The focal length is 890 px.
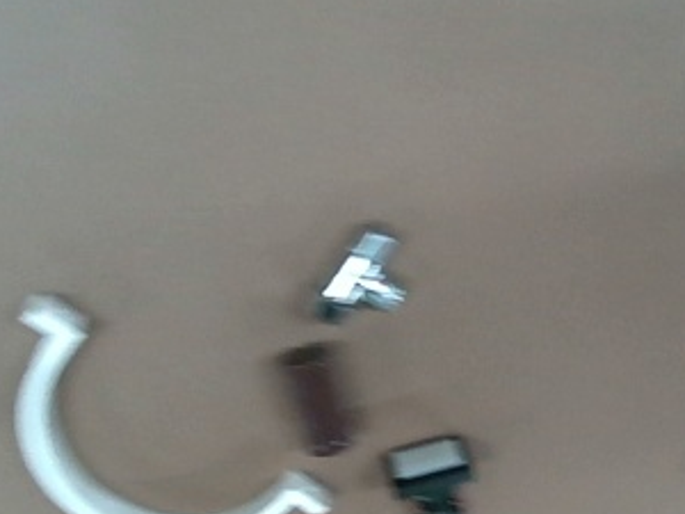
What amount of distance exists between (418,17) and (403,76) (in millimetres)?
31

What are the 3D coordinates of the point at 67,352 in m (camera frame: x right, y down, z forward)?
(-0.148, 0.054, 0.505)

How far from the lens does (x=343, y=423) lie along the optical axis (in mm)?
519

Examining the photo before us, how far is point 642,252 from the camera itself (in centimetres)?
52.1

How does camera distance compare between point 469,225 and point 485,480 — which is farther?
point 485,480

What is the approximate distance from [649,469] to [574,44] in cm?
28.1

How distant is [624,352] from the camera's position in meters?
0.538

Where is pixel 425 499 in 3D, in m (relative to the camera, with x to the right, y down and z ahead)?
(0.051, 0.150, 0.538)

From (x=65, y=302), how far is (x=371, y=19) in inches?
8.84

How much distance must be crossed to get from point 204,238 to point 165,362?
0.251 ft

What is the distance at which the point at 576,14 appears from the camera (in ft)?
1.578

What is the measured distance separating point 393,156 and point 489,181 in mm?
57

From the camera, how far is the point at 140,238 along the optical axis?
0.500 m

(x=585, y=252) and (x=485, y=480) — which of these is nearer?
(x=585, y=252)

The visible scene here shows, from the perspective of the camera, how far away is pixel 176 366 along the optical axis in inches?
20.52

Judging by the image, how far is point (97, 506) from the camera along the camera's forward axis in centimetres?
52.9

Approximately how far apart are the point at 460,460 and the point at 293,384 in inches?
4.42

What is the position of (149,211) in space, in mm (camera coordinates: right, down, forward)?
(-101, -23, 496)

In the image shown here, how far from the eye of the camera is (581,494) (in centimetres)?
56.4

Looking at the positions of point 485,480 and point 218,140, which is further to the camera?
point 485,480

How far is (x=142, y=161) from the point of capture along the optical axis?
0.489 meters
